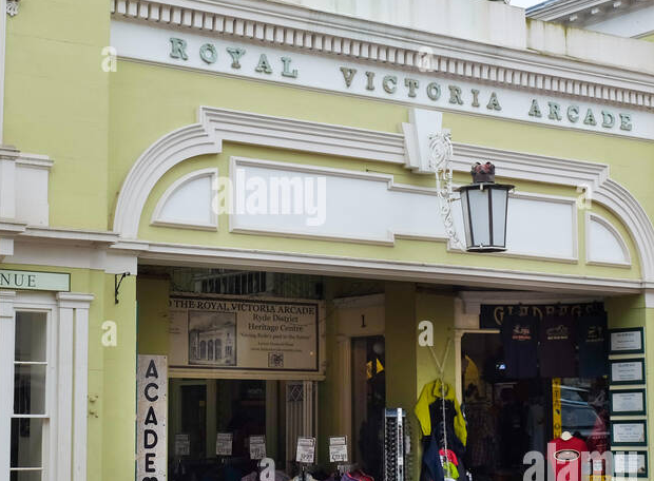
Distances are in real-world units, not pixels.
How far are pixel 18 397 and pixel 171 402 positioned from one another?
7.15 meters

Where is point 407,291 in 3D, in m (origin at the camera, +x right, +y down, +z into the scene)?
(1.09, 0.69, 17.88)

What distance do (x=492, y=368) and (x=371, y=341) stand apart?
2055 mm

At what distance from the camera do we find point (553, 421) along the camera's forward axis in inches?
735

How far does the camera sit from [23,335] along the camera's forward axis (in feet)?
39.3

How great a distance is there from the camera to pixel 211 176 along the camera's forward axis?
44.1 feet

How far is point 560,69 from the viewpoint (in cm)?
1626

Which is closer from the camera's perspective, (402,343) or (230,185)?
(230,185)

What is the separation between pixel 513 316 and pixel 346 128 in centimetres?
476

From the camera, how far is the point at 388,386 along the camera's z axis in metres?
18.0

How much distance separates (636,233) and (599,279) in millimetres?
902

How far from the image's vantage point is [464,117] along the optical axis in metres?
15.5

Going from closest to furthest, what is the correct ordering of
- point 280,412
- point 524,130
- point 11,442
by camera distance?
point 11,442
point 524,130
point 280,412

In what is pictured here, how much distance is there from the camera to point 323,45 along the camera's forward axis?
14.3 m

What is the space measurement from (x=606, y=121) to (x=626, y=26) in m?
1.82

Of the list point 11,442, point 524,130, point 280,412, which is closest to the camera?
point 11,442

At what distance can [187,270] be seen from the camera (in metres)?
16.9

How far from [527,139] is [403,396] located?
3997 millimetres

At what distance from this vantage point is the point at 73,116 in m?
12.3

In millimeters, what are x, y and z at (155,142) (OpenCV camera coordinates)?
(-1707, -972, 13012)

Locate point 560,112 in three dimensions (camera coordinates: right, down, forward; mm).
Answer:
(2894, -1589, 16433)

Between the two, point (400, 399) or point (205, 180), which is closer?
point (205, 180)
